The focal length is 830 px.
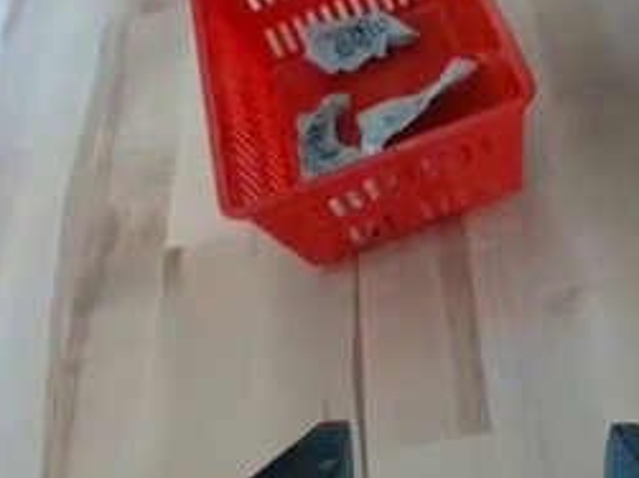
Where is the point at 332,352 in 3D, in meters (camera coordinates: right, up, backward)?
(0.005, -0.042, -0.304)

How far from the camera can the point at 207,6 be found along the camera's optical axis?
370 millimetres

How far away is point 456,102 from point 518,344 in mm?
114

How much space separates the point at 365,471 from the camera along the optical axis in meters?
0.271

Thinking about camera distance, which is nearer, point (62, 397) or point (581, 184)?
point (581, 184)

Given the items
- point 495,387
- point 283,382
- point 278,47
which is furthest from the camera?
point 278,47

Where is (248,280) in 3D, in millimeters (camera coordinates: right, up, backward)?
(-28, -18, -340)

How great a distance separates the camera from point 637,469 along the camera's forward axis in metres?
0.087

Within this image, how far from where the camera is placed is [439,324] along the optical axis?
294mm

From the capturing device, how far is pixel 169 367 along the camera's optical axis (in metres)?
0.328

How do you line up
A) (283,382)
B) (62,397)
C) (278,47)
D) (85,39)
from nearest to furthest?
(283,382), (62,397), (278,47), (85,39)

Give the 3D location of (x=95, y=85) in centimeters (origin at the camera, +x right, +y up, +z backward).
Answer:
(-11.6, 8.0, -45.8)

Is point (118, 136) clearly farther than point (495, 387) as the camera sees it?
Yes

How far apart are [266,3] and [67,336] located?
0.563ft

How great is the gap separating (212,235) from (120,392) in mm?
77

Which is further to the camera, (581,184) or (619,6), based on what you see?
(619,6)

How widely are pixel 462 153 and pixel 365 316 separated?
0.071 m

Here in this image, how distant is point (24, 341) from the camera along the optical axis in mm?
366

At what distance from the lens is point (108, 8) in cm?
49.7

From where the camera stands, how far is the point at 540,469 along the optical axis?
0.815ft

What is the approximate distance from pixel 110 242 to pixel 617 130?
224mm

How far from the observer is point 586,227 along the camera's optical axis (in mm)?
294

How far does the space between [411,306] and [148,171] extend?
0.161 metres
